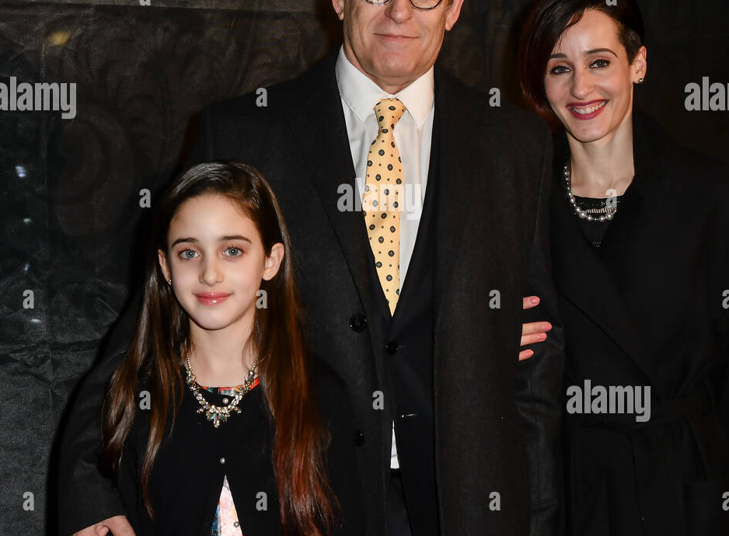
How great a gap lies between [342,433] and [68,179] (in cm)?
139

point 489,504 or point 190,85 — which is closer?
point 489,504

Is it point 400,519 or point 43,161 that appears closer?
point 400,519

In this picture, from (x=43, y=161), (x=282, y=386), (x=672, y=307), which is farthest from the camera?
(x=43, y=161)

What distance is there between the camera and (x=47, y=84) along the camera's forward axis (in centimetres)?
278

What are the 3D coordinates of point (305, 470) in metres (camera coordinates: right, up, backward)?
(-0.12, -0.41, -1.87)

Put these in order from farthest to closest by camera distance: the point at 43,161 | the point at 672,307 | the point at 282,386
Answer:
1. the point at 43,161
2. the point at 672,307
3. the point at 282,386

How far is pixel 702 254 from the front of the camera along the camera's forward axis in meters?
2.35

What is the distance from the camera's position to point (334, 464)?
1.93m

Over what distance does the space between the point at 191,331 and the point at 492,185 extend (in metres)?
0.77

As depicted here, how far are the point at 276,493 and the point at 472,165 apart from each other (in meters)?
0.85

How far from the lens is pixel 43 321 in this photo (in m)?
2.85

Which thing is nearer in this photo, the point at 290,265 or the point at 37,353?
the point at 290,265

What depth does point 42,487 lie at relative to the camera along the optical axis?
2879 mm

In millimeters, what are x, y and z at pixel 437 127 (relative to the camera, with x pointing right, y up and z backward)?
(172, 332, -2137)

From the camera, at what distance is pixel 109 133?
2871mm

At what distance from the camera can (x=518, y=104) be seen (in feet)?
11.3

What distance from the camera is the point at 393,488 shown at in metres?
2.11

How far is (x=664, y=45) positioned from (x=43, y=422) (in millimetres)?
2742

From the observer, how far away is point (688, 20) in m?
3.68

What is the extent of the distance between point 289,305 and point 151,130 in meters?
1.19

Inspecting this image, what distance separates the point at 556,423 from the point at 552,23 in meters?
1.05

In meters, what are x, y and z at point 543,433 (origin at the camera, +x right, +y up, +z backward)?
(0.43, -0.40, -2.21)
